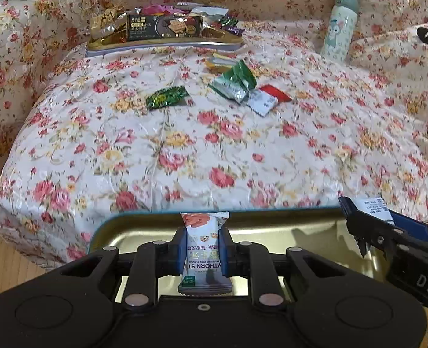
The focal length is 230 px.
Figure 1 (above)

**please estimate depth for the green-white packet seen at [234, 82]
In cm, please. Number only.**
29.3

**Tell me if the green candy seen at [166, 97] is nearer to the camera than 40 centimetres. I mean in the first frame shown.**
yep

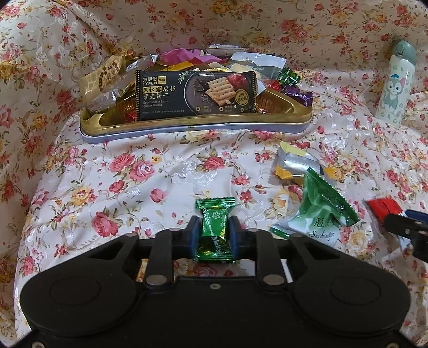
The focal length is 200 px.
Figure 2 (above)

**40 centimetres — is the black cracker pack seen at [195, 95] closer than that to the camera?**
yep

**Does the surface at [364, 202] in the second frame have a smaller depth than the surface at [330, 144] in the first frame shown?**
yep

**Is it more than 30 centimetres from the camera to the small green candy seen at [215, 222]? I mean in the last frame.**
nope

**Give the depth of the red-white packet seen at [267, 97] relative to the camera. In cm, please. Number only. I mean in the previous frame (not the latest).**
30.4

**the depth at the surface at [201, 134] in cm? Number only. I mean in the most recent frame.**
20.4

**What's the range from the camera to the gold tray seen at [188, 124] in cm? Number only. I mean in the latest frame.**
20.1

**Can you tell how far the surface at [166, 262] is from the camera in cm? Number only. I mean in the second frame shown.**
7.0

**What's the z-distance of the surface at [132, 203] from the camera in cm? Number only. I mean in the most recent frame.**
17.1

